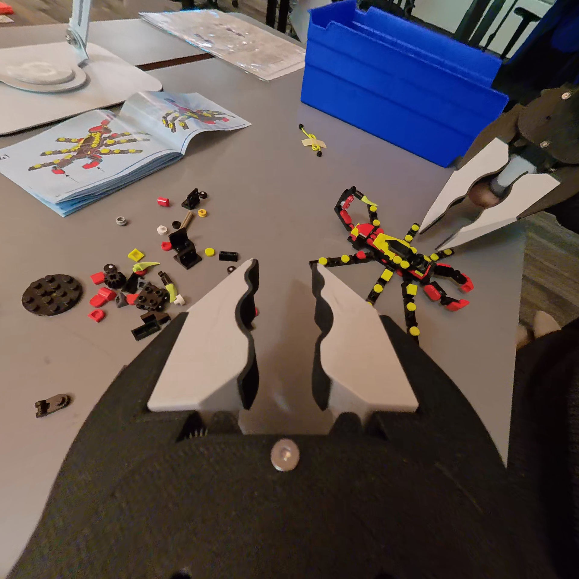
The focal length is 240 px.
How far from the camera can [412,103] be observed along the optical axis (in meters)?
0.343

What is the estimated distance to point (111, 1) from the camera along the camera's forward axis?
2.314m

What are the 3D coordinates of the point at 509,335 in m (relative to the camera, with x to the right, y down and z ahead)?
(0.212, 0.045, 0.234)

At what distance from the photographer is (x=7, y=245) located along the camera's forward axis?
0.596 ft

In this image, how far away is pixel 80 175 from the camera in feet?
0.724

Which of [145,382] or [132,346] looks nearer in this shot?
[145,382]

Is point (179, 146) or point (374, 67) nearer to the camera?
point (179, 146)

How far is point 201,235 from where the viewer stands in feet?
0.734

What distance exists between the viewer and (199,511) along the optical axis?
0.140 feet

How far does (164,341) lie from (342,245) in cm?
20.8

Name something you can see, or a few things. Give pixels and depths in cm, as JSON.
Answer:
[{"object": "grey table", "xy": [282, 188], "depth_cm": 28.3}, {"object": "open instruction booklet", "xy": [125, 147], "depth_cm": 24.6}, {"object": "blue bin", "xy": [401, 84], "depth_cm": 33.2}, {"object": "round black plate", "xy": [51, 294], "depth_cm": 16.8}]

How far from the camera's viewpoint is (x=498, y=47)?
11.518 ft

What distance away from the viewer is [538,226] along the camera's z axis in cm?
175.9

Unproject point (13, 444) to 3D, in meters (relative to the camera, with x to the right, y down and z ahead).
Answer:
(-0.145, 0.081, 0.127)

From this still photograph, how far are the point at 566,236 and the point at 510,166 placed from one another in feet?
7.772

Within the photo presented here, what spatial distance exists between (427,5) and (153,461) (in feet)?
22.437

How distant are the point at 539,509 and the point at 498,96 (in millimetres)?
415

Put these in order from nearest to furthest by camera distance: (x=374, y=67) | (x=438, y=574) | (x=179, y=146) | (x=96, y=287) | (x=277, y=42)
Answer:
1. (x=438, y=574)
2. (x=96, y=287)
3. (x=179, y=146)
4. (x=374, y=67)
5. (x=277, y=42)
